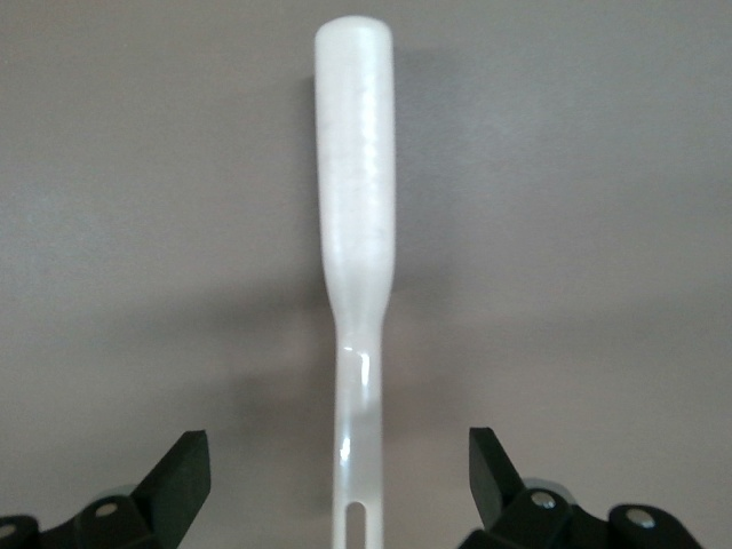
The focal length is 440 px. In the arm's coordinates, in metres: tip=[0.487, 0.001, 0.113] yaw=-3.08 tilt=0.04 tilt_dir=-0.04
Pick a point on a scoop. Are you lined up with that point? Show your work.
Scoop: pixel (355, 68)
Where the gripper would land: (349, 385)
Offset right in the image ≈ 0.005 m
Offset up in the image ≈ 0.148 m
Image right, in the arm's axes = (cos(yaw), sin(yaw)) = (cos(-3.08), sin(-3.08)) = (-0.998, -0.062)
Image up, in the arm's axes = (-sin(yaw), cos(yaw)) = (0.062, -0.998)
Move = offset right · image right + offset up · image up = 0.005 · (-0.998, -0.062) + 0.148 · (0.062, -0.998) = (0.004, -0.148) m
Target = tip + move = (0.487, 0.001) + (0.004, -0.148) = (0.491, -0.147) m
Length of the move = √(0.004² + (-0.148)²) = 0.148 m
Lined up (within 0.02 m)? 0.148 ≥ 0.02, so no
